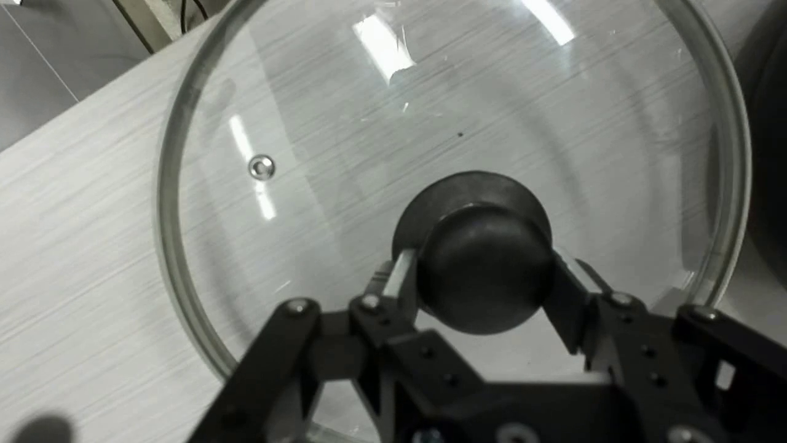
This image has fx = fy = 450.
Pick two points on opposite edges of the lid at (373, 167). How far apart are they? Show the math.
True size ~ 25.9 cm
Opposite edges: (157, 200), (744, 112)
Size in pixels = sqrt((744 - 157)**2 + (200 - 112)**2) = 594 px
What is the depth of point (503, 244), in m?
0.15
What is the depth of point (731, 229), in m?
0.21
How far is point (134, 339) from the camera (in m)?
0.28
